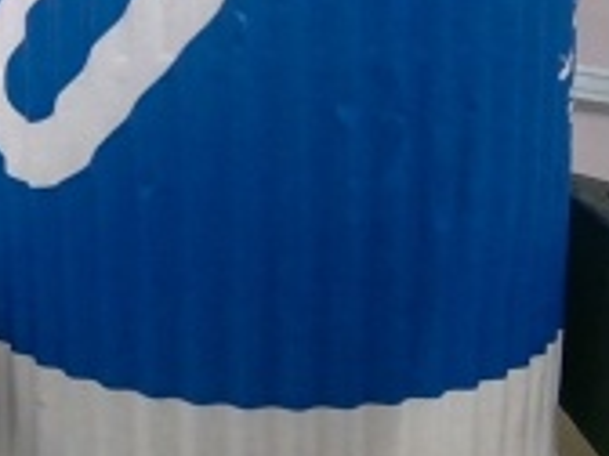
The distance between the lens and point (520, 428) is 8.3 centimeters.
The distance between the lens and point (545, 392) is 8.7 centimeters.
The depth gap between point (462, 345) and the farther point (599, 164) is 113.5 centimeters.
